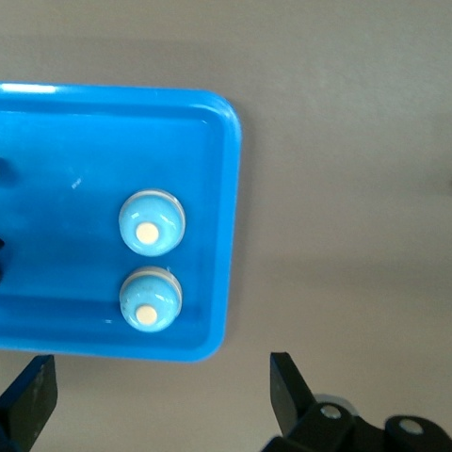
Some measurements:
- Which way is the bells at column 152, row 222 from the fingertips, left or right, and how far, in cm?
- 1.8 centimetres left
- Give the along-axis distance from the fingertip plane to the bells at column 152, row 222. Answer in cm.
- 16.4 centimetres
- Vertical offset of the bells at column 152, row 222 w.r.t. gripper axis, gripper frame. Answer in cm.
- 4.5 centimetres up
